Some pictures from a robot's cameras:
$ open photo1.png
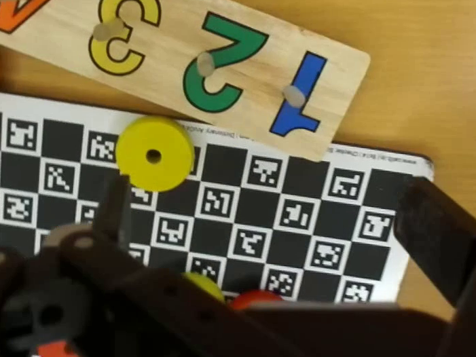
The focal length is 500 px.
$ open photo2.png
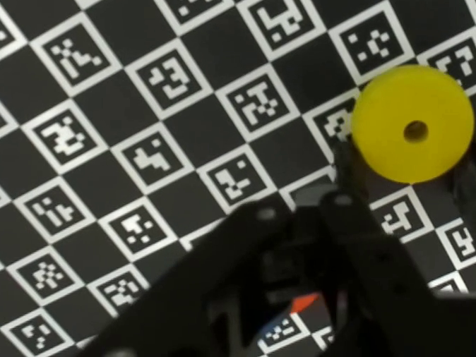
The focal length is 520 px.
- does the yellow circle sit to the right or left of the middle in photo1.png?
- Left
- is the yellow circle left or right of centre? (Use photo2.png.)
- Right
